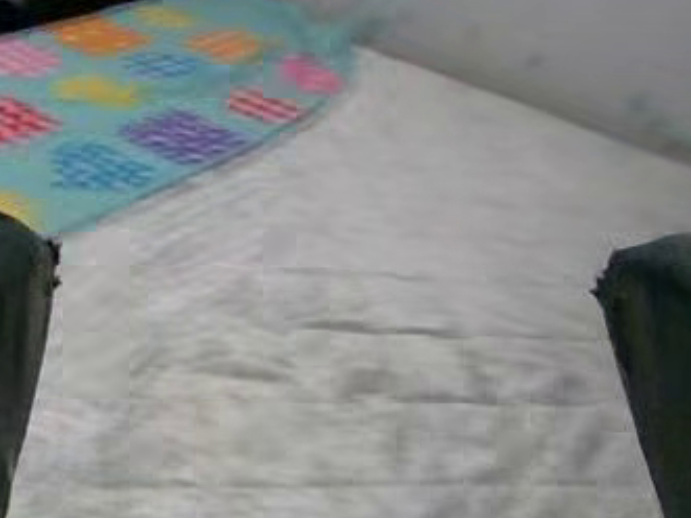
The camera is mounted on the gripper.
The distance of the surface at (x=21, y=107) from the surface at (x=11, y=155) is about 13.8 centimeters.
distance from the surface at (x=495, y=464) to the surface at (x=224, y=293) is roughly 30.0 centimeters
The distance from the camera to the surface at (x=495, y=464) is 71.6 centimeters.
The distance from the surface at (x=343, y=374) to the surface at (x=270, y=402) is 8.3 centimeters.
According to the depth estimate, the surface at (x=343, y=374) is 77.0 centimeters from the camera.
